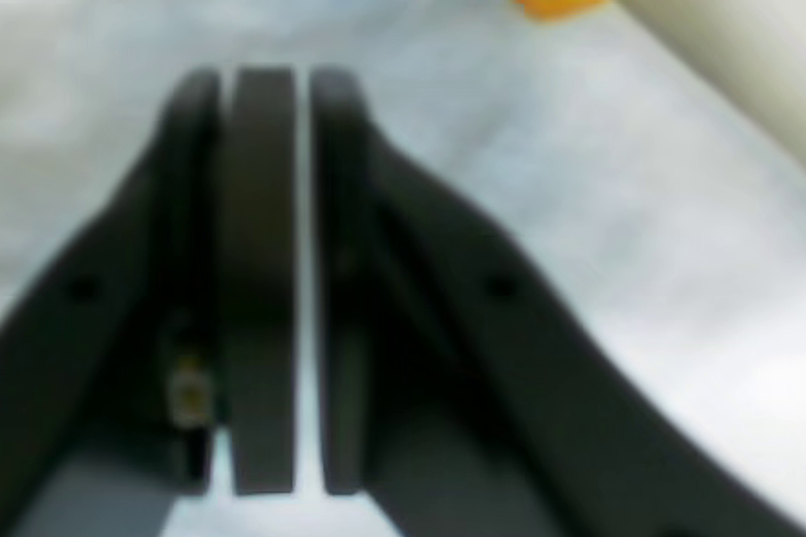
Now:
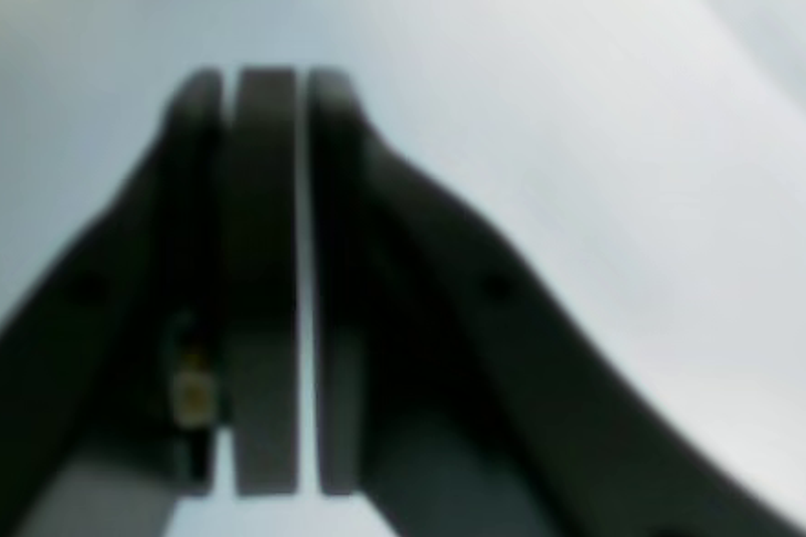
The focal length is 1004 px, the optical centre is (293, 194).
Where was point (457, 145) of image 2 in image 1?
hidden
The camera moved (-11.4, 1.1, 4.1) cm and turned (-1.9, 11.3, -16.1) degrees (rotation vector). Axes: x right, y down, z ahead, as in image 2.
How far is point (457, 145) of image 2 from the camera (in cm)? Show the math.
In image 1: hidden, so can't triangulate
Depth by eye ≈ 14.5 cm
